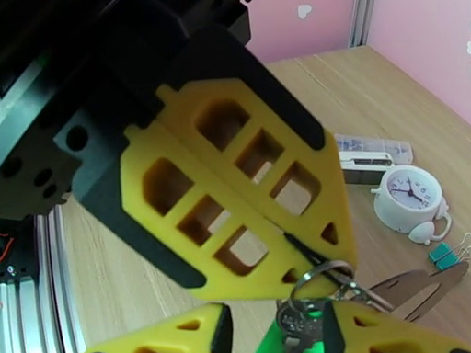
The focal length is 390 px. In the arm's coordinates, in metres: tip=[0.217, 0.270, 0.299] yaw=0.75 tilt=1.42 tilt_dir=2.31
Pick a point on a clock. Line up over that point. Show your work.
Clock: pixel (407, 196)
Going straight down, the gripper lands at: (283, 318)
Error right in the picture ≈ 0.192 m
Error up in the picture ≈ 0.290 m
Picture right, in the arm's axes = (cos(yaw), sin(yaw)) = (cos(0.75), sin(0.75)) = (0.732, 0.682)
Picture up, in the arm's axes = (-sin(yaw), cos(yaw)) = (-0.682, 0.732)
Move = error right × picture right + error up × picture up = 0.192 × (0.732, 0.682) + 0.290 × (-0.682, 0.732) = (-0.057, 0.343) m
New position = tip + move = (0.217, 0.270) + (-0.057, 0.343) = (0.160, 0.613) m
Distance to move = √((-0.057)² + 0.343²) = 0.348 m
Already lined up (within 0.02 m)? 0.348 ≥ 0.02, so no
